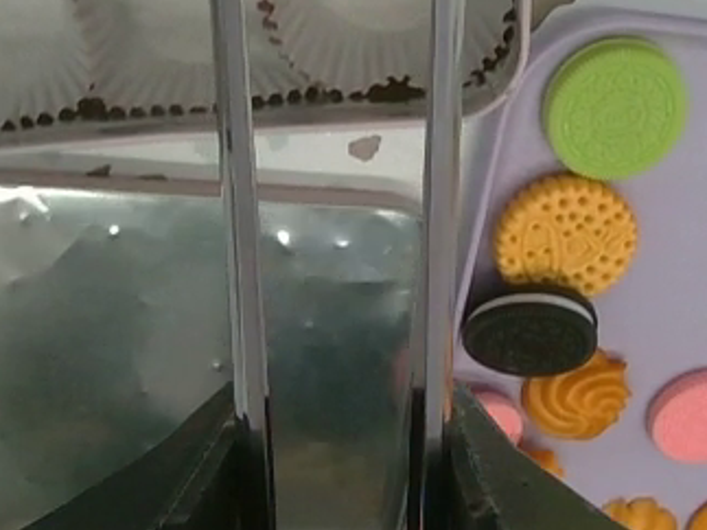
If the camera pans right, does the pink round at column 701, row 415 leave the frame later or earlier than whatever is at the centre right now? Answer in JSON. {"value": "later"}
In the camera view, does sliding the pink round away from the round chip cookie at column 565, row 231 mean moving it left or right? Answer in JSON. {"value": "right"}
